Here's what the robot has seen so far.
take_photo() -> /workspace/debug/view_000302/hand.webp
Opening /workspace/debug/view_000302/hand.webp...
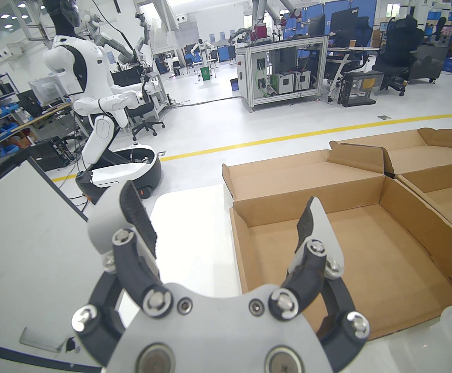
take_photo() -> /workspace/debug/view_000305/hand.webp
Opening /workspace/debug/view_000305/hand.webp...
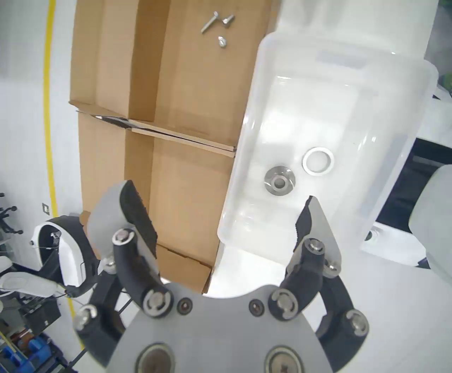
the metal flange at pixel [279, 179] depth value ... 30 cm
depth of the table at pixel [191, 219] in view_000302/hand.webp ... 41 cm
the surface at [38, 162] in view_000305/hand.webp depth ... 157 cm
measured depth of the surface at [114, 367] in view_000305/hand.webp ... 4 cm
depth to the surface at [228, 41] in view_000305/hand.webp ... 28 cm
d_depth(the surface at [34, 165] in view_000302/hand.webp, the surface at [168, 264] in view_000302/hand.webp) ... 6 cm
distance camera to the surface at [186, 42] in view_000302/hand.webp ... 534 cm
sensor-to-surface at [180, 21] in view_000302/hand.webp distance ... 490 cm
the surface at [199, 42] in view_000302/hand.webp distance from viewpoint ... 490 cm
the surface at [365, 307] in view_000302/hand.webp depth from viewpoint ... 22 cm
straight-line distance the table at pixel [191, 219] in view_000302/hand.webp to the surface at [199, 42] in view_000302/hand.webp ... 637 cm
